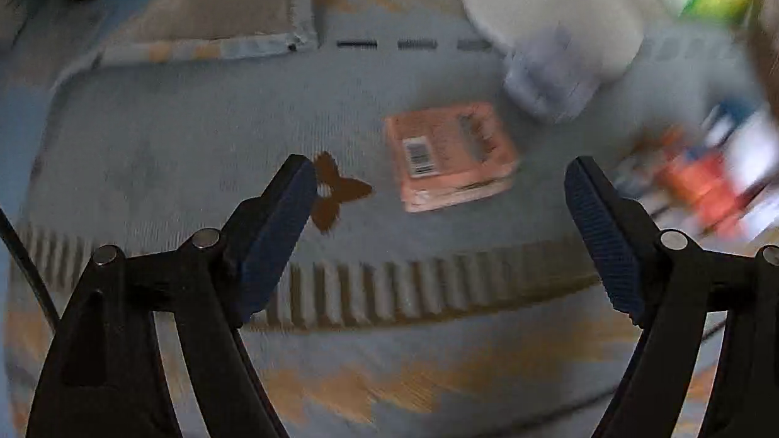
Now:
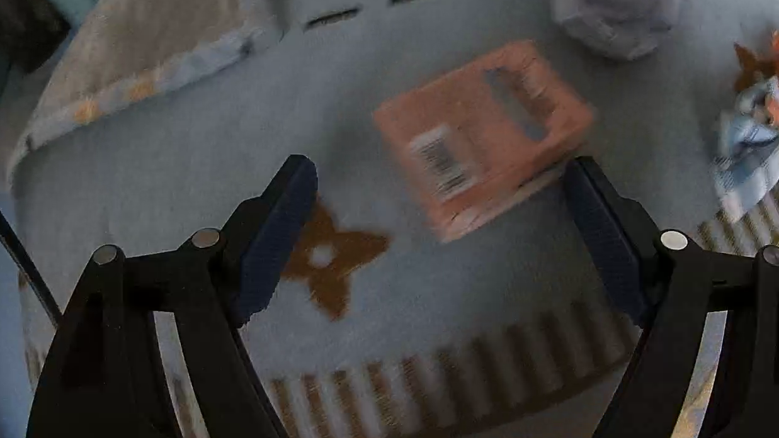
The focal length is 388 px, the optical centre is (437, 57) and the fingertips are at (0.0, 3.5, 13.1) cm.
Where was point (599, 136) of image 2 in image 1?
[521, 170]
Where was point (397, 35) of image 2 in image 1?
[399, 69]
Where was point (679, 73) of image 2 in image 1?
[586, 139]
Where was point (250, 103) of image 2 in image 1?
[287, 85]
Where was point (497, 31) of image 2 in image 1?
[468, 85]
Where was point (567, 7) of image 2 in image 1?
[512, 79]
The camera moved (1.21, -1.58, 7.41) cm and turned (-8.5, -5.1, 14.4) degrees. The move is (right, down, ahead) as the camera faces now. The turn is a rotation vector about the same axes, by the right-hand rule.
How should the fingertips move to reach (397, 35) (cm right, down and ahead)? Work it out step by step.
Match in image 1: (399, 69)
Lens distortion: small
Corrected for the turn = (399, 69) rotated by (8.5, 5.1, -14.4) degrees = (430, 17)
Shift in x = 430 - 397 = 33 px
Pixels from centre = 430 - 437 = -7 px
Depth = (focal length * move right - pixels from centre * move ahead) / shift = (388 * 1.21 - (-7) * 7.41) / 33 = (469.48 - (-51.87)) / 33 = 521.35 / 33 = 15.8 cm
Right of the camera = (x - centre x) * depth / focal length = (397 - 437) * 15.8 / 388 = -1.6 cm
Down from the camera = (y - centre y) * depth / focal length = (35 - 57) * 15.8 / 388 = -0.9 cm
Offset = (right, down, depth) - fingertips = (-1.6, -0.9, 15.8) - (0.0, 3.5, 13.1) = (-1.6, -4.4, 2.7) cm
Would closing now pinch that exact spot? no
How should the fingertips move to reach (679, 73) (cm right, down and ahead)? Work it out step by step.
Match in image 1: (586, 139)
Lens distortion: too large to triangulate
Depth ≈ 14.0 cm
Right of the camera ≈ 10.2 cm
Down from the camera ≈ 0.7 cm
Offset = (right, down, depth) - fingertips = (10.2, 0.7, 14.0) - (0.0, 3.5, 13.1) = (10.2, -2.8, 0.9) cm
Would closing now pinch that exact spot? no
